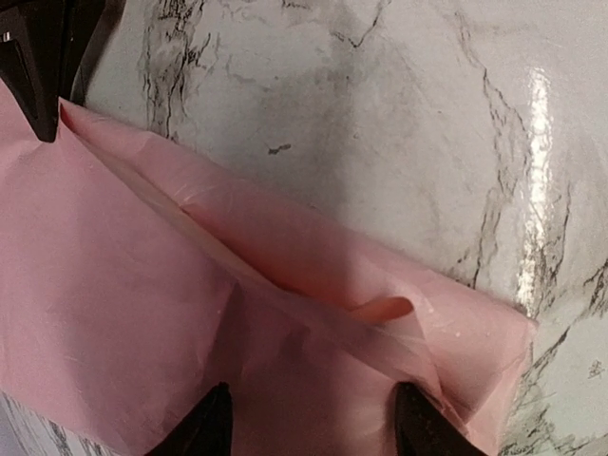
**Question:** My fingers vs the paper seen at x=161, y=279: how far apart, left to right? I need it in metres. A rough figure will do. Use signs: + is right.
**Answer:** -0.06

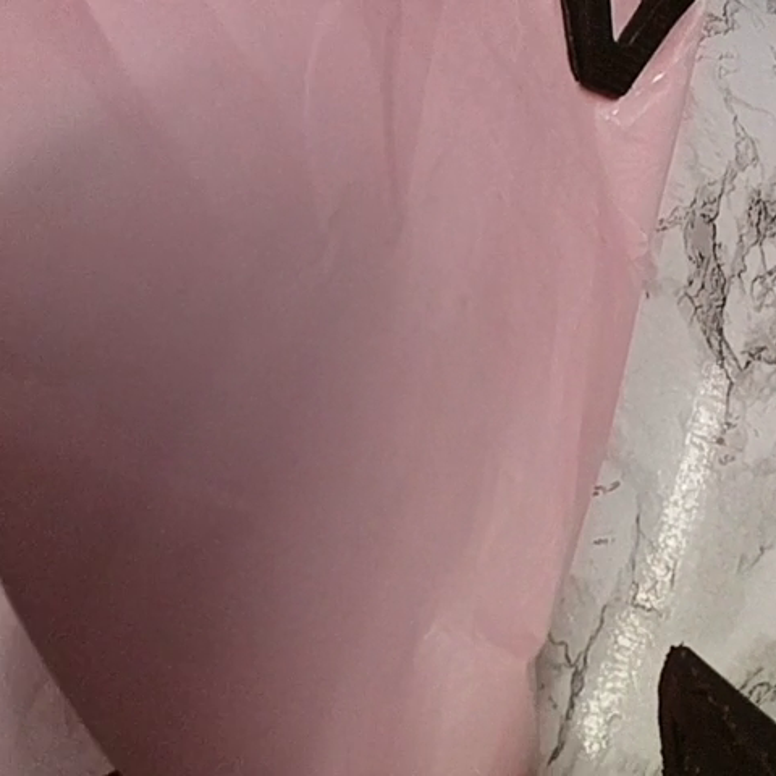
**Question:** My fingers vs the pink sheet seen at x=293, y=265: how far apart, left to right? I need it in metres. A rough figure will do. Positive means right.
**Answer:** -0.05

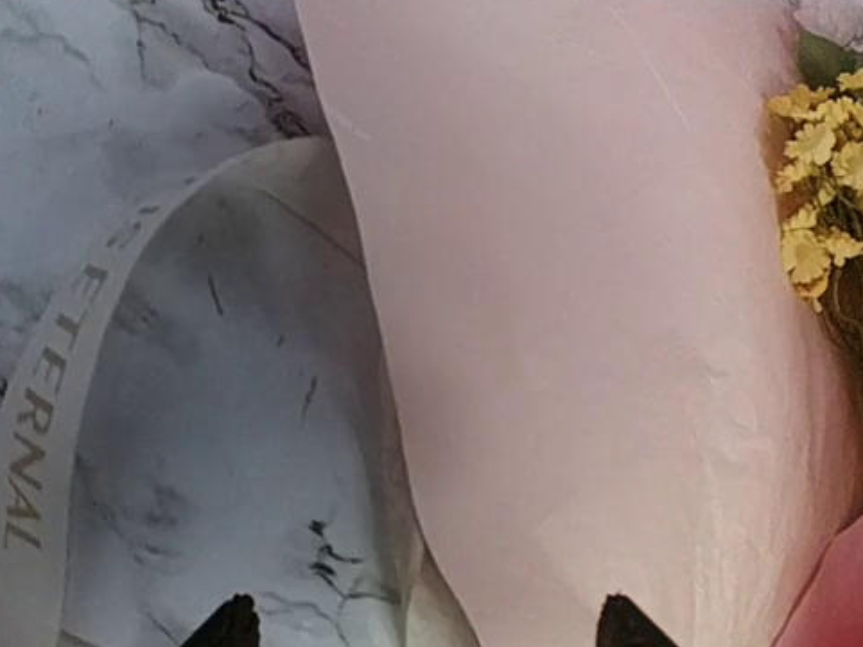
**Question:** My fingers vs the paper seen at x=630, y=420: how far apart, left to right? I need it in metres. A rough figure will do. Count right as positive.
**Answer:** 0.06

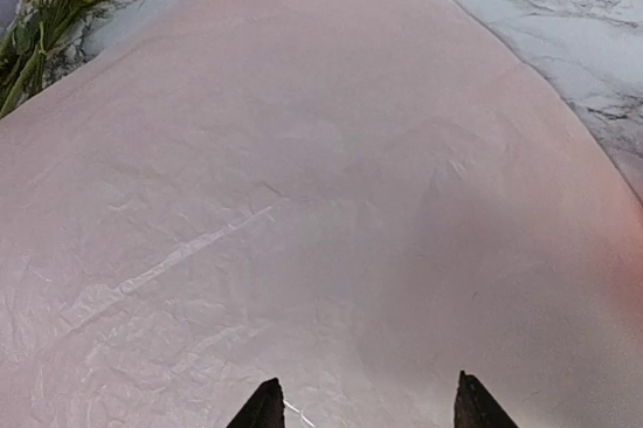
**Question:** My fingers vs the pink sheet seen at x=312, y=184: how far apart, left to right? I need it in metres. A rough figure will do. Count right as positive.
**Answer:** -0.03

